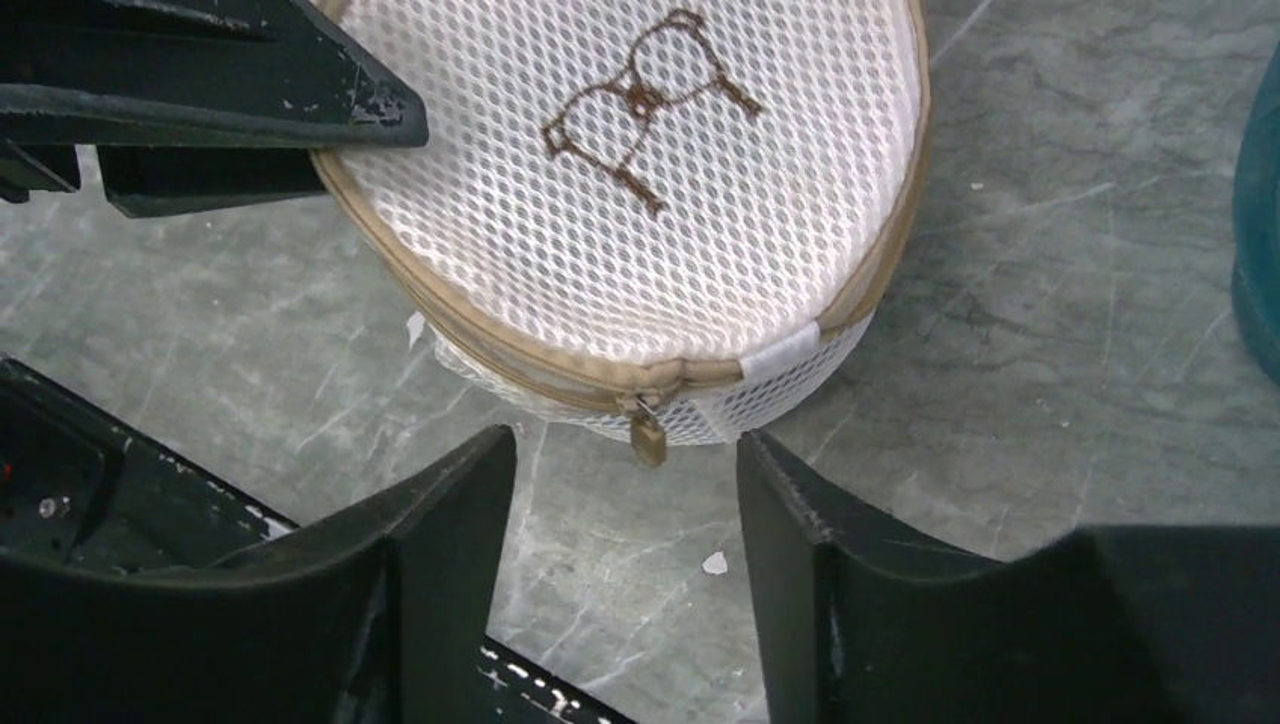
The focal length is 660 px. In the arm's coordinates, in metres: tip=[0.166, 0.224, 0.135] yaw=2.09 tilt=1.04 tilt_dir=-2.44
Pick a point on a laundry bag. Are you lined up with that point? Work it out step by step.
Laundry bag: at (637, 227)
Where the gripper would land if lowered vertically: (730, 446)
Error right in the image ≈ -0.004 m
Error up in the image ≈ 0.056 m
Image right, in the arm's axes = (cos(yaw), sin(yaw)) = (cos(2.09), sin(2.09)) = (-0.496, 0.868)
Image up, in the arm's axes = (-sin(yaw), cos(yaw)) = (-0.868, -0.496)
Move = error right × image right + error up × image up = -0.004 × (-0.496, 0.868) + 0.056 × (-0.868, -0.496) = (-0.047, -0.031) m
Target = tip + move = (0.166, 0.224) + (-0.047, -0.031) = (0.119, 0.193) m
Distance to move = √((-0.047)² + (-0.031)²) = 0.056 m
Lined up (within 0.02 m)? 0.056 ≥ 0.02, so no
